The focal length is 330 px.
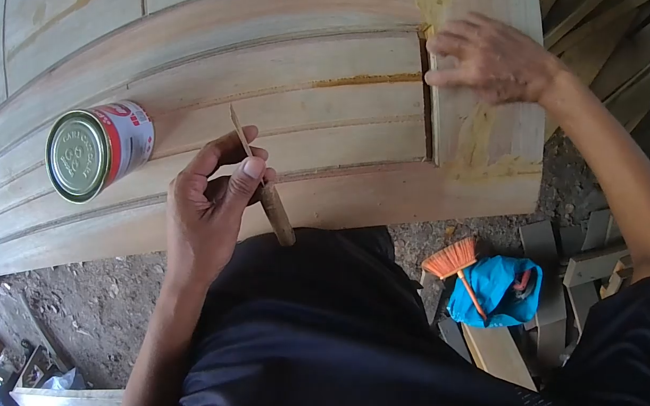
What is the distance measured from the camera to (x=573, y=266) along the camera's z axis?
1.175m

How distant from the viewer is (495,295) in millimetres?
1292

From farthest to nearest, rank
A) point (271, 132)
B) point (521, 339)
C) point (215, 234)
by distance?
point (521, 339) → point (271, 132) → point (215, 234)

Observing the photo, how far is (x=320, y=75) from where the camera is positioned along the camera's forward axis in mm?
374

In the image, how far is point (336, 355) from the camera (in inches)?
9.12

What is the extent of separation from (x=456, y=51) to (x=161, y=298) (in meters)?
0.376

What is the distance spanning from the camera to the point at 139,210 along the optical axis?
43.4 cm

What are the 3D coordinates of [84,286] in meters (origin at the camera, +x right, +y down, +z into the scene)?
(-1.418, 0.424, 1.489)

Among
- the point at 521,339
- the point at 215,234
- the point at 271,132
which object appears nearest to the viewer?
the point at 215,234

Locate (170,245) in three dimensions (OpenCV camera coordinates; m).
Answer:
(-0.135, 0.033, 0.261)

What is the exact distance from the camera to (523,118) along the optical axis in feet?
1.247

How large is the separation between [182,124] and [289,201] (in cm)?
17.9

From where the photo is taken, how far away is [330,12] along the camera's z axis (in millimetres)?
342

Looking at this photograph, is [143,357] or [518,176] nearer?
[143,357]

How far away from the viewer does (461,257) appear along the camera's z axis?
1.404 metres

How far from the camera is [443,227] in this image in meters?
1.421

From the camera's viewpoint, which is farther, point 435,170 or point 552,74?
point 435,170

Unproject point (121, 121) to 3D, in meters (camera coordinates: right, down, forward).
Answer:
(-0.236, -0.104, 0.321)

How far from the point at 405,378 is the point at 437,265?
1.314 meters

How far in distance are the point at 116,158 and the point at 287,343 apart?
272 mm

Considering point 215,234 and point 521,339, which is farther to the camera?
point 521,339

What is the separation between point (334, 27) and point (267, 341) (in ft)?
1.133

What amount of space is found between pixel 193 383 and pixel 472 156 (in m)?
0.424
